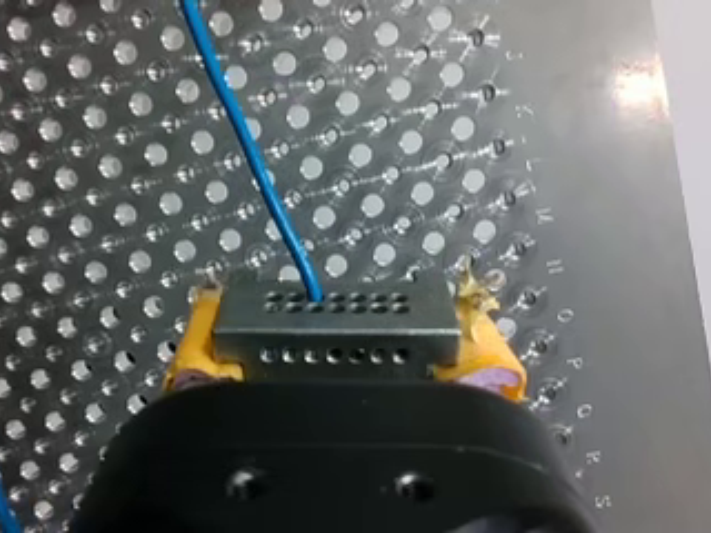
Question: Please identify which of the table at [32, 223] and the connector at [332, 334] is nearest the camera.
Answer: The connector

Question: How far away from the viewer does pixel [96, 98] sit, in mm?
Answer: About 266 mm

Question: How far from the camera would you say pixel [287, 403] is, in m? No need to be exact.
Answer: About 0.09 m

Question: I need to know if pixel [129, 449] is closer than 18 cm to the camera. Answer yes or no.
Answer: Yes

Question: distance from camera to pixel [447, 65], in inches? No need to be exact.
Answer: About 10 in

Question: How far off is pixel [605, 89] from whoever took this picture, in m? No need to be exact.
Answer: About 0.25 m

